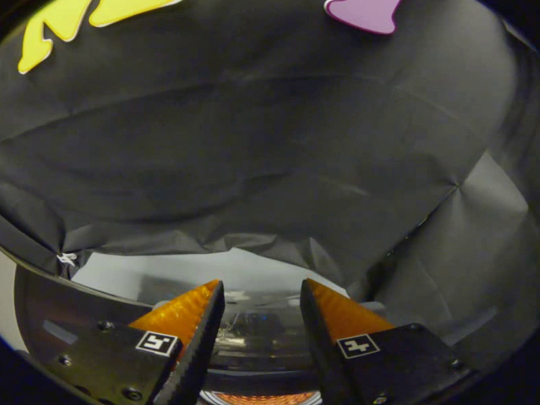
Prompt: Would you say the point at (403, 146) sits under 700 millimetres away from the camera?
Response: Yes.

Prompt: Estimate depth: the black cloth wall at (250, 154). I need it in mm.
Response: 435 millimetres.

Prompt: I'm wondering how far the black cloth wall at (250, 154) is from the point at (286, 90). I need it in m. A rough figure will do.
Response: 0.17 metres.

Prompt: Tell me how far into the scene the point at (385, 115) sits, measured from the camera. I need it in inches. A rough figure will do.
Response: 13 inches.

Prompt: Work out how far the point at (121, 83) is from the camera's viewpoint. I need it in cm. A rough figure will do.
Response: 24 centimetres.

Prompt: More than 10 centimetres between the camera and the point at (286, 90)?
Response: Yes.

